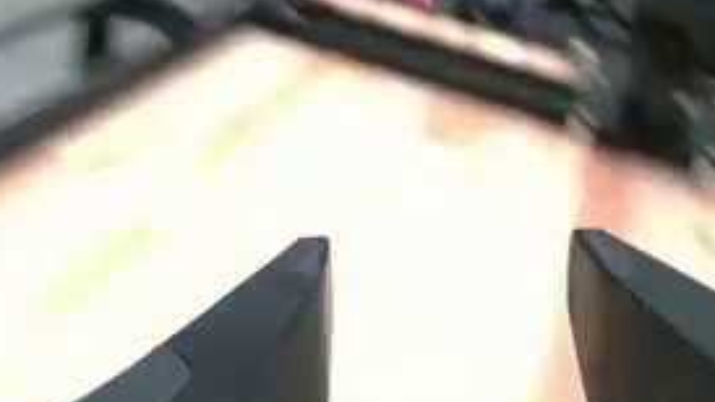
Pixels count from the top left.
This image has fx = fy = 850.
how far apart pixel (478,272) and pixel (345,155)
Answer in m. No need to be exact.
The distance is about 0.15 m.

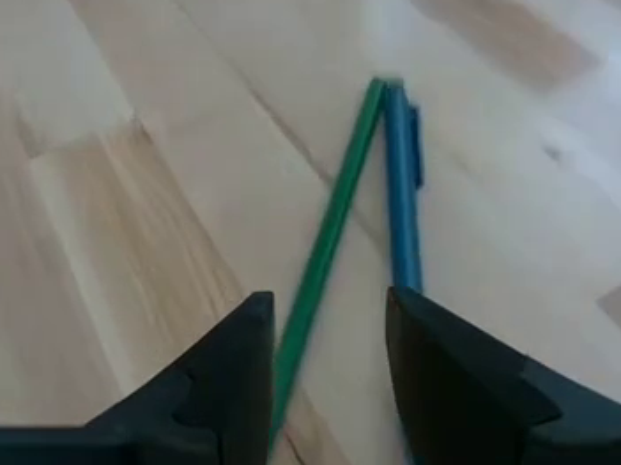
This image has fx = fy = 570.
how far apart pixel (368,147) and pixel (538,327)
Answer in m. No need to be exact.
The distance is about 0.08 m.

